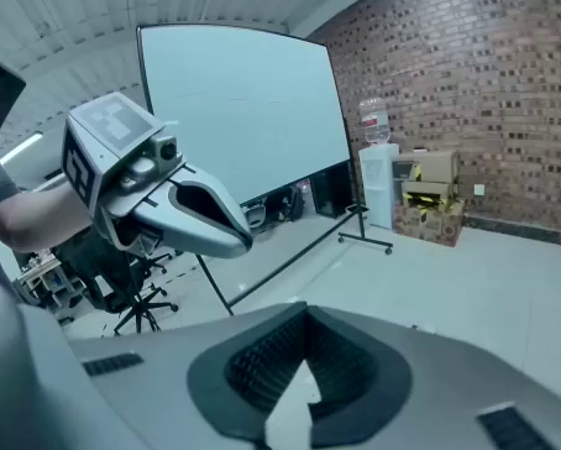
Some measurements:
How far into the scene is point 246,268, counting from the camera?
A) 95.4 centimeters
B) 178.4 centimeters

B

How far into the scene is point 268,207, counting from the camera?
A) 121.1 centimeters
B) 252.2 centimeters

B

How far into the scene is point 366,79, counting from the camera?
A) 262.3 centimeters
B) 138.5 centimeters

B

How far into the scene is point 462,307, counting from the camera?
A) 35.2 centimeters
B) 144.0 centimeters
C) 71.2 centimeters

C

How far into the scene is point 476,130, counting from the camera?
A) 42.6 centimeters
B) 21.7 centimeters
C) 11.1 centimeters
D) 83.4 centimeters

D

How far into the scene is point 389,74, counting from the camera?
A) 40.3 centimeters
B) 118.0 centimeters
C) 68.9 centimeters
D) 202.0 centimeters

B

